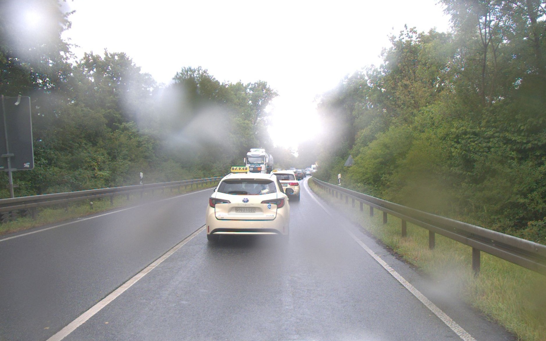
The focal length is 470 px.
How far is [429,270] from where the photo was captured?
6.93 metres

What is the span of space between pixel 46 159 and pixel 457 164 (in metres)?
17.0

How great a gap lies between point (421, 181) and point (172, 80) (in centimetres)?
4581

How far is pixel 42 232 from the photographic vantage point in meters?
11.4

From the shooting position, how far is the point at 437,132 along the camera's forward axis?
62.9ft

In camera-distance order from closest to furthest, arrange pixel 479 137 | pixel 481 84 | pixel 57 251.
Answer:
pixel 57 251, pixel 479 137, pixel 481 84

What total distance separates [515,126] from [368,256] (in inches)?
295

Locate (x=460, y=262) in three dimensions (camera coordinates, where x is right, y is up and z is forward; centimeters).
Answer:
(298, -139, 742)

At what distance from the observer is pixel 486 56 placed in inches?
629

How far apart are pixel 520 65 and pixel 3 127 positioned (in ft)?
52.3

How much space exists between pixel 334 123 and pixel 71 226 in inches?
1548

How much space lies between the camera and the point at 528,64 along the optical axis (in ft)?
49.5

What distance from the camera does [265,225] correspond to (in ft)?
29.5

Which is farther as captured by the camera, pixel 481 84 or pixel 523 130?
pixel 481 84

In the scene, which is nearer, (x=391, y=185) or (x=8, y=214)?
(x=8, y=214)

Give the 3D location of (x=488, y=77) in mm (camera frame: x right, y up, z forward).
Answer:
(7888, 3258, 17064)

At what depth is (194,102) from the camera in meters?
53.1

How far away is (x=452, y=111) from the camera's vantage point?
17.4 metres

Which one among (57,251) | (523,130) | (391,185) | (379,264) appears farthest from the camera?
(391,185)

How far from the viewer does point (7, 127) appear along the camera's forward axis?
13.5 metres

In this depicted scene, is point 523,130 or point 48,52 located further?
point 48,52

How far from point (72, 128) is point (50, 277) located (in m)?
22.7

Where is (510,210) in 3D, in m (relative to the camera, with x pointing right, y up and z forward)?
(6.24, -0.99, 12.24)
